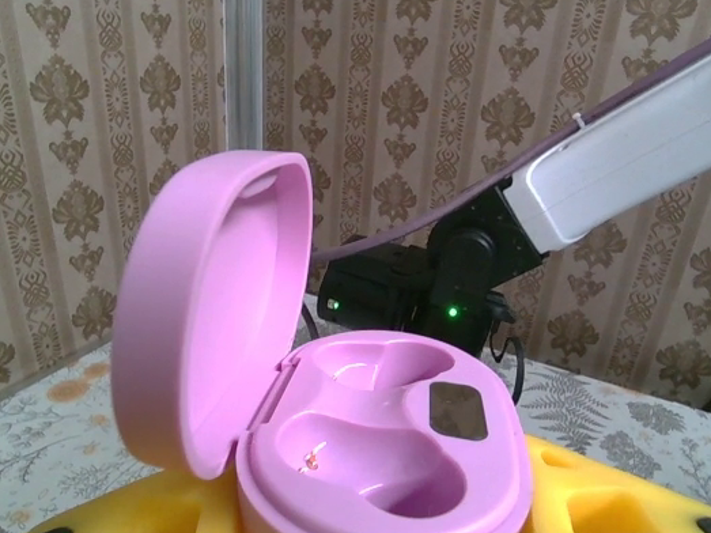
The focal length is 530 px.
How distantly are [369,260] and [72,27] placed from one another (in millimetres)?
443

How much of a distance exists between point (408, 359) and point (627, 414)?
599 millimetres

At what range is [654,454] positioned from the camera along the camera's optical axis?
0.537 m

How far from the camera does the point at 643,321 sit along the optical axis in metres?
0.666

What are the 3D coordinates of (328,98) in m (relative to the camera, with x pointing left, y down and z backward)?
(0.039, -0.242, -0.769)

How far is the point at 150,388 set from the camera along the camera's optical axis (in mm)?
55

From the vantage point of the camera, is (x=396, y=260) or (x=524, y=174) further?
(x=396, y=260)

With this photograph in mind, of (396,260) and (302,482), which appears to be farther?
(396,260)

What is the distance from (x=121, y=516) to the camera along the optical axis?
66 mm

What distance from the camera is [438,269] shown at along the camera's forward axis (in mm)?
340

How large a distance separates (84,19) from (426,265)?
0.485 meters

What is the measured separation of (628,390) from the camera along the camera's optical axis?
2.090ft

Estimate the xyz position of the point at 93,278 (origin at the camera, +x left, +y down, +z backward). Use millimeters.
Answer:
(330, 15, -673)

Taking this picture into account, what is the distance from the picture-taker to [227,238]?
0.084 metres

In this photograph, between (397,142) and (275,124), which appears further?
(275,124)

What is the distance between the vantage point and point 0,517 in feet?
1.409

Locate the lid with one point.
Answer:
(204, 312)

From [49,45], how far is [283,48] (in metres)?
0.317
